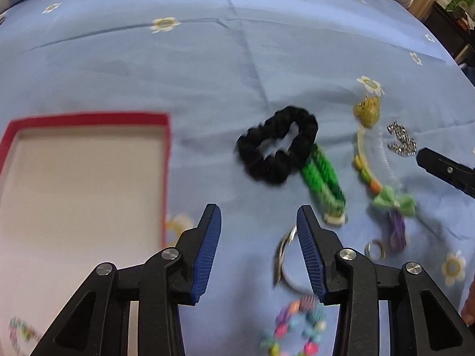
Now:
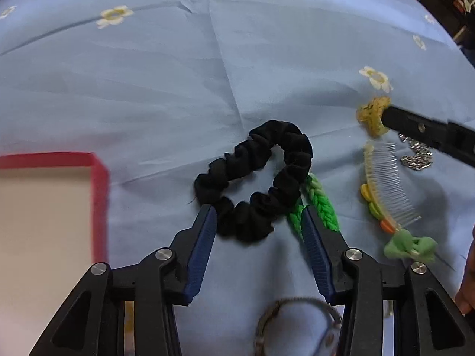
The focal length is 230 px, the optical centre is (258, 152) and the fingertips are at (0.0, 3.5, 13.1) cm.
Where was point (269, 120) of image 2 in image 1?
[288, 106]
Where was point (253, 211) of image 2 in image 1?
[278, 159]
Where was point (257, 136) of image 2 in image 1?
[280, 115]
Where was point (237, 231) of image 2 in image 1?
[265, 175]
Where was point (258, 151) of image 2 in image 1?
[282, 124]
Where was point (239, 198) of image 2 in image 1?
[267, 153]
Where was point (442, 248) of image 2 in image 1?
[425, 216]
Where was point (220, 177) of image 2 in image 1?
[255, 137]
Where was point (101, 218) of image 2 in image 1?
[167, 161]
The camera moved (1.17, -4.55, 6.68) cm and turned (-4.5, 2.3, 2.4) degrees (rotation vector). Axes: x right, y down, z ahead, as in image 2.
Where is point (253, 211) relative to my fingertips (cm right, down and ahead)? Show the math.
In image 1: (278, 159)
Lens distortion: small
Without the rotation = (278, 159) rotated by (4.5, -2.3, -2.4) degrees = (269, 140)
Disparity in y = 140 - 211 = -71 px
Pixels from centre = 140 - 152 = -12 px
Depth = (focal length * move down - pixels from centre * move ahead) / disparity = (230 * (-4.55) - (-12) * 6.68) / (-71) = (-1046.5 - (-80.16)) / (-71) = -966.34 / (-71) = 13.6 cm
Right of the camera = (x - centre x) * depth / focal length = (253 - 258) * 13.6 / 230 = -0.3 cm
Down from the camera = (y - centre y) * depth / focal length = (211 - 152) * 13.6 / 230 = 3.5 cm
Offset = (right, down, depth) - fingertips = (-0.3, 3.5, 13.6) - (0.0, 3.5, 13.1) = (-0.3, 0.0, 0.5) cm
Would closing now pinch that exact spot? maybe
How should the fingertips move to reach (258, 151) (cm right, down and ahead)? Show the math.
In image 1: (282, 124)
Lens distortion: small
Without the rotation = (282, 124) rotated by (4.5, -2.3, -2.4) degrees = (271, 105)
Disparity in y = 105 - 151 = -46 px
Pixels from centre = 105 - 152 = -47 px
Depth = (focal length * move down - pixels from centre * move ahead) / disparity = (230 * (-4.55) - (-47) * 6.68) / (-46) = (-1046.5 - (-313.96)) / (-46) = -732.54 / (-46) = 15.9 cm
Right of the camera = (x - centre x) * depth / focal length = (258 - 258) * 15.9 / 230 = 0.0 cm
Down from the camera = (y - centre y) * depth / focal length = (151 - 152) * 15.9 / 230 = -0.1 cm
Offset = (right, down, depth) - fingertips = (0.0, -0.1, 15.9) - (0.0, 3.5, 13.1) = (0.0, -3.6, 2.8) cm
Would closing now pinch that exact spot? no
